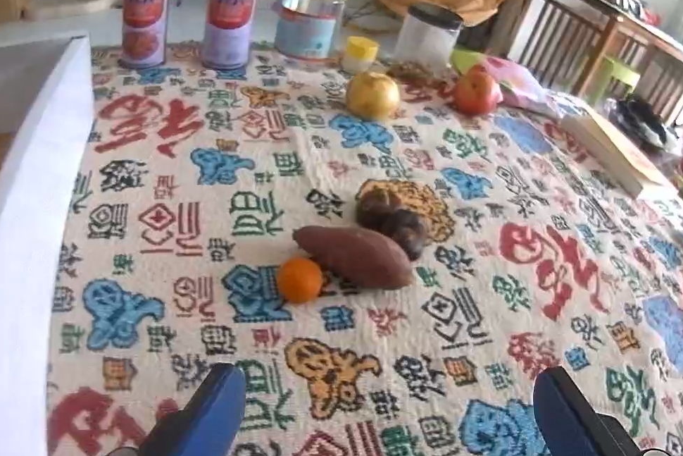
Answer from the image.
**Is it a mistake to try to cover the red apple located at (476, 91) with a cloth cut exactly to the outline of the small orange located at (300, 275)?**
yes

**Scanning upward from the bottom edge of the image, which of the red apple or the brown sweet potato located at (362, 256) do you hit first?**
the brown sweet potato

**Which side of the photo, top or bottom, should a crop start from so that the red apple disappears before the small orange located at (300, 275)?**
top

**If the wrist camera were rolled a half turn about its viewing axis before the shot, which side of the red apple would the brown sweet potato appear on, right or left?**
right

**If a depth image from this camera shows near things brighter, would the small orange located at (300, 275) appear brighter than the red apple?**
yes

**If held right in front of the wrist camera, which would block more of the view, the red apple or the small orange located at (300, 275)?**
the red apple

